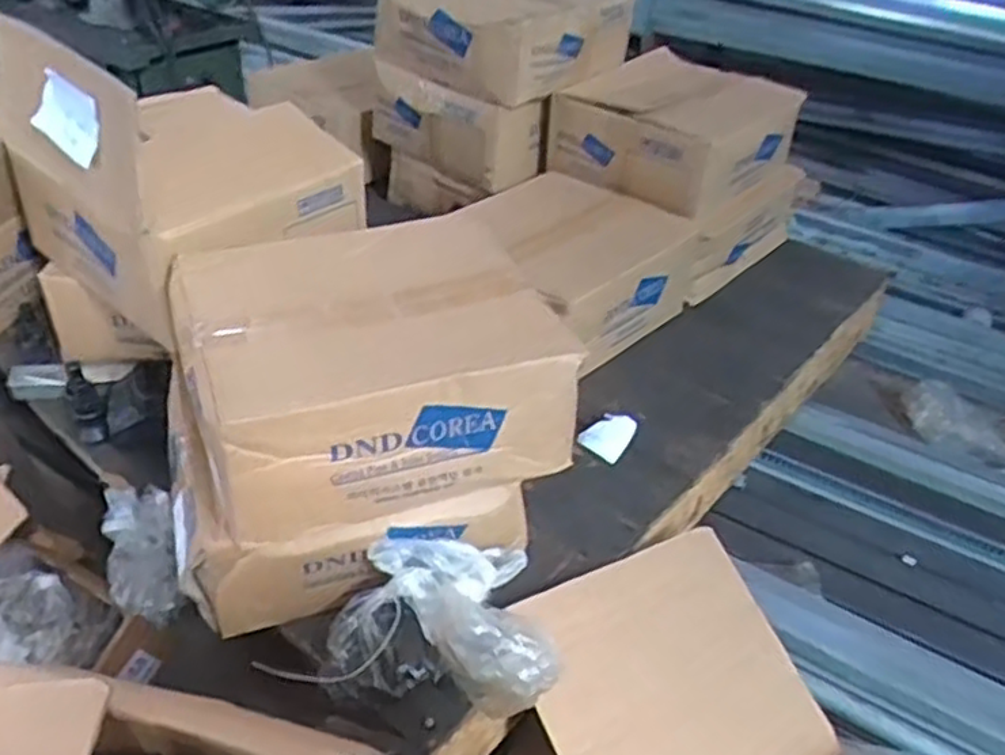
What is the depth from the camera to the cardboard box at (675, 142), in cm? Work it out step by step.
Edge pixels: (559, 92), (783, 162)
Actual size across the view ≈ 38.0 cm
Size in the image = √((783 − 559)² + (162 − 92)²) = 235 px
Focal length ≈ 850 px
Depth = focal length × actual size ÷ size in the image = 850 × 38.0 ÷ 235 = 137.4 cm
